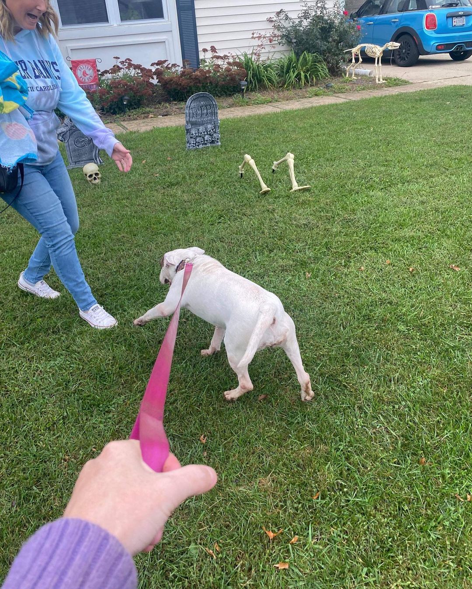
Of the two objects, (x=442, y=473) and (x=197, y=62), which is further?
(x=197, y=62)

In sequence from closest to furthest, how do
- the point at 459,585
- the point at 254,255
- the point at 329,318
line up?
the point at 459,585, the point at 329,318, the point at 254,255

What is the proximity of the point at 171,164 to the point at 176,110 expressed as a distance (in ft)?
14.5

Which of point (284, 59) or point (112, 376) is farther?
point (284, 59)

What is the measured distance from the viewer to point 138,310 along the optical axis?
139 inches

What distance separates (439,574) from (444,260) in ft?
8.70

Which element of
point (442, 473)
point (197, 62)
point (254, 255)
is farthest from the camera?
point (197, 62)

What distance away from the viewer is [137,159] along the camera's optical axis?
6762 millimetres

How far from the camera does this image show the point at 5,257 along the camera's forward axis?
434 centimetres

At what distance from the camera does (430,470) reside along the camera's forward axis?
2127 mm

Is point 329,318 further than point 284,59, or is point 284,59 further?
point 284,59

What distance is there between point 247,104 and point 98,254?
296 inches

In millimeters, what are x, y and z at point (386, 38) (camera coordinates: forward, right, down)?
(14078, 4856, -8292)

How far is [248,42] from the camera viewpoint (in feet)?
39.1

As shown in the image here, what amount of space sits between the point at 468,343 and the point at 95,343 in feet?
8.51

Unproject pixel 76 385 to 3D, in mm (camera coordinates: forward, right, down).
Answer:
(2840, -1042, 592)

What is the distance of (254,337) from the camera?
2.16 m

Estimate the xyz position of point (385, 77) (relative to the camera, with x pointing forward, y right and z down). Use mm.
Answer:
(11922, 4101, -5956)

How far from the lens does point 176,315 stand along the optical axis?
145 centimetres

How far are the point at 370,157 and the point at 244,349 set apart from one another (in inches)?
188

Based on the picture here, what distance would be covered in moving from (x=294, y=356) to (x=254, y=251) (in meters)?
1.93

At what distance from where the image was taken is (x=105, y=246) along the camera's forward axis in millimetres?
4473

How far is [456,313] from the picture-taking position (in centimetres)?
314
